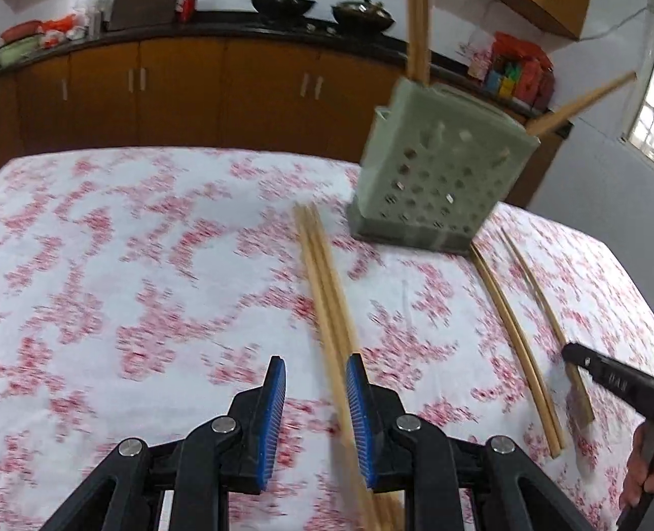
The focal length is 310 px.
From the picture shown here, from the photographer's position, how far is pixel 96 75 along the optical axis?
0.889 metres

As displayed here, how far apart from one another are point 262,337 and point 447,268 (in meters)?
0.183

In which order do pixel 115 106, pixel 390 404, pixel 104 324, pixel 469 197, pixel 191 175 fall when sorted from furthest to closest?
pixel 115 106 → pixel 191 175 → pixel 469 197 → pixel 104 324 → pixel 390 404

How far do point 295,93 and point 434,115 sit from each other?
1198mm

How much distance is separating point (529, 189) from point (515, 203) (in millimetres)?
138

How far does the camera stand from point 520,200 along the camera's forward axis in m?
1.742

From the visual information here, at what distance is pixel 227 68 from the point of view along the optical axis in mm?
1057

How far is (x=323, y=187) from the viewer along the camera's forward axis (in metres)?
0.324

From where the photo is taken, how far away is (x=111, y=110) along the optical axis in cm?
103.3

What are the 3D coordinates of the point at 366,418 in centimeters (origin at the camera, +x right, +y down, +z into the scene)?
(1.2, 4.3, 8.1)

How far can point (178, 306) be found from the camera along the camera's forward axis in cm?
17.9

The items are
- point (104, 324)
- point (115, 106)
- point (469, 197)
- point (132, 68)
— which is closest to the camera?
point (104, 324)

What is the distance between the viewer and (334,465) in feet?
0.435

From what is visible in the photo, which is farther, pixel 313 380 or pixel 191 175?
pixel 191 175

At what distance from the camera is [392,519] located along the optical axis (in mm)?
114

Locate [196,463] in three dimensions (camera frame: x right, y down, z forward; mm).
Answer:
(-31, 47, 58)

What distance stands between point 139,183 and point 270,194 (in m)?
0.134

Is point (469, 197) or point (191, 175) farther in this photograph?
point (191, 175)

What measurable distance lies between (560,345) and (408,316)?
7.06 inches

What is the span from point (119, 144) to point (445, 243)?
1496mm

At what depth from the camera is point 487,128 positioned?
198 millimetres

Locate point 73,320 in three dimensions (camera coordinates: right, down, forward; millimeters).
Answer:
(-159, 32, 147)
